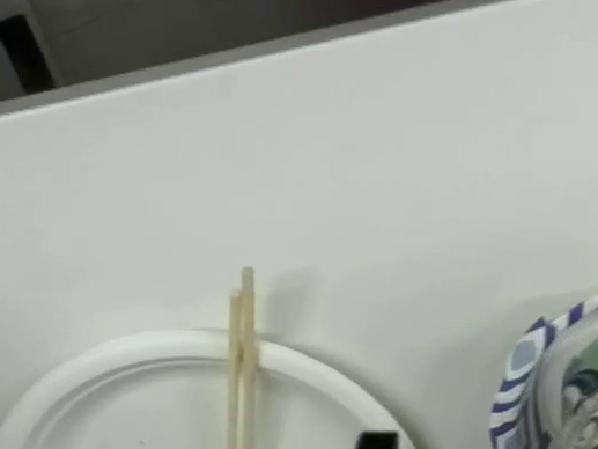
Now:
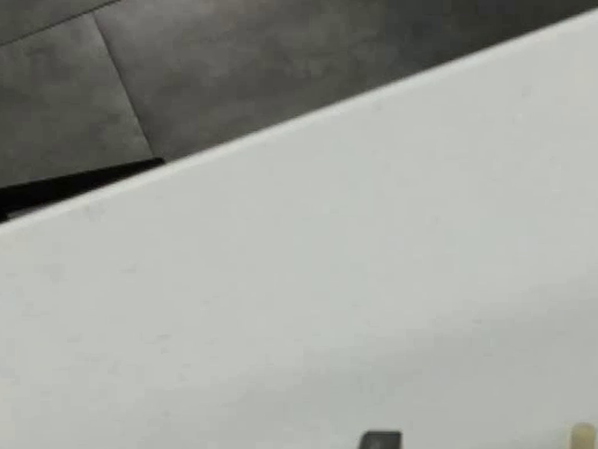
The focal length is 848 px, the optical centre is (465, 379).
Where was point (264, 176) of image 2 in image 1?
[90, 119]
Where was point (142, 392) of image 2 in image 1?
[23, 228]
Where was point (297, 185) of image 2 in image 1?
[109, 125]
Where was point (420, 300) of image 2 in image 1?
[179, 191]
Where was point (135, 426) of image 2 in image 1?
[20, 246]
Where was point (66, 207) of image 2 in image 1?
out of view
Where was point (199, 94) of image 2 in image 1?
out of view
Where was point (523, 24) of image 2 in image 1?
out of view
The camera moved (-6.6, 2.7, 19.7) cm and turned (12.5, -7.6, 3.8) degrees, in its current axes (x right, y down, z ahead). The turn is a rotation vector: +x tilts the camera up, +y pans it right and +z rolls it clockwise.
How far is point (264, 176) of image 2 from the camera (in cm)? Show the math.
Match in image 1: (90, 119)
Lens distortion: small
Corrected for the turn = (90, 119) rotated by (-12.5, 7.6, -3.8) degrees = (220, 338)
Shift in y = 338 - 176 = 162 px
Pixels from centre = 338 - 379 = -41 px
Depth = (focal length * move down - pixels from centre * move ahead) / shift = (848 * 2.7 - (-41) * 19.7) / 162 = (2289.6 - (-807.7)) / 162 = 3097.3 / 162 = 19.1 cm
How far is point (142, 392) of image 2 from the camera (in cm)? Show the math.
Match in image 1: (23, 228)
Lens distortion: small
Corrected for the turn = (23, 228) rotated by (-12.5, 7.6, -3.8) degrees = (159, 442)
Shift in y = 442 - 392 = 50 px
Pixels from centre = 442 - 379 = 63 px
Depth = (focal length * move down - pixels from centre * move ahead) / shift = (848 * 2.7 - 63 * 19.7) / 50 = (2289.6 - 1241.1) / 50 = 1048.5 / 50 = 21.0 cm
